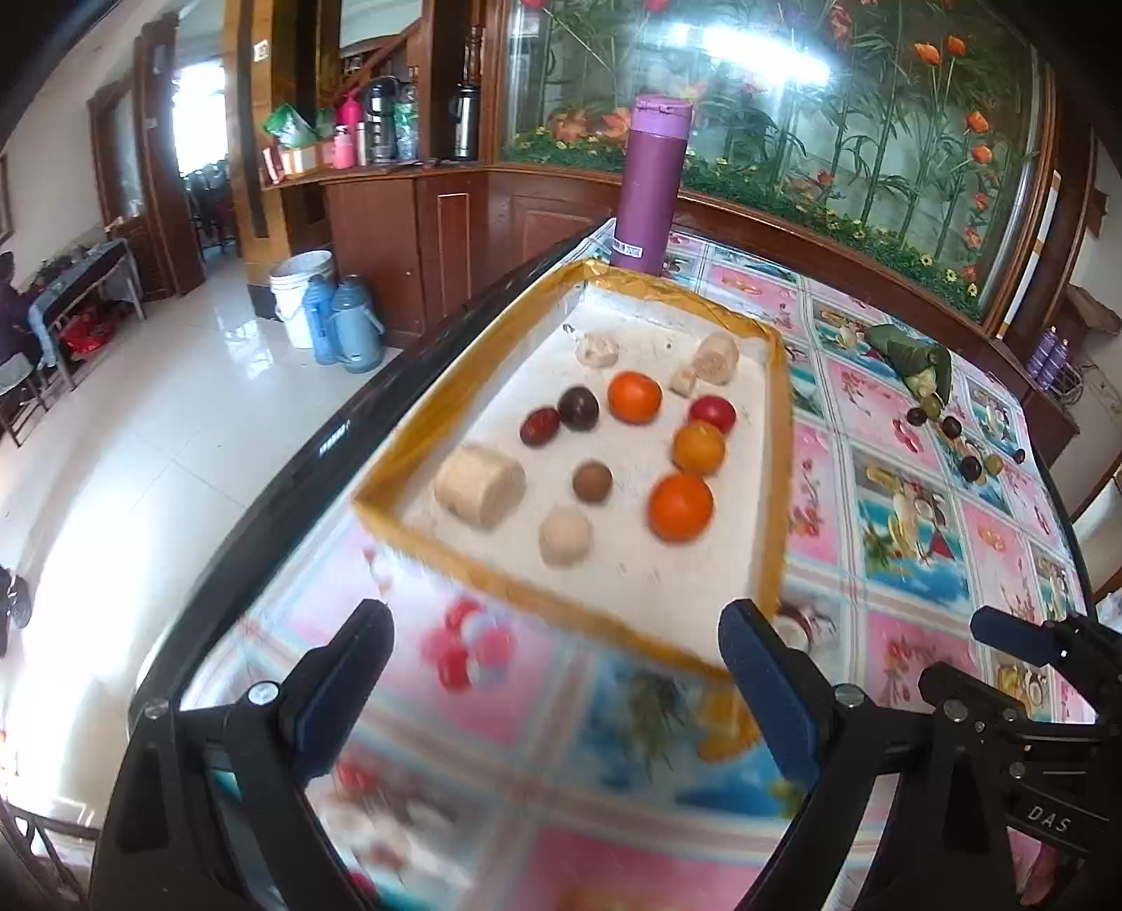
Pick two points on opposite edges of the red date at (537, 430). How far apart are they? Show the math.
Physical size ≈ 2.9 cm
Edge pixels: (527, 446), (553, 407)
Size in the image = √((553 - 527)² + (446 - 407)²) = 47 px
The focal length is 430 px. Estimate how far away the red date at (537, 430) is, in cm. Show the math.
Distance = focal length · physical size / size in the image = 430 · 2.9 / 47 = 26.5 cm
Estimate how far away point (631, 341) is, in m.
0.34
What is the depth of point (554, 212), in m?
1.19
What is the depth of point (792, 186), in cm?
91.8
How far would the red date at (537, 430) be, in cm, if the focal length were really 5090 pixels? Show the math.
Distance = focal length · physical size / size in the image = 5090 · 2.9 / 47 = 314.1 cm
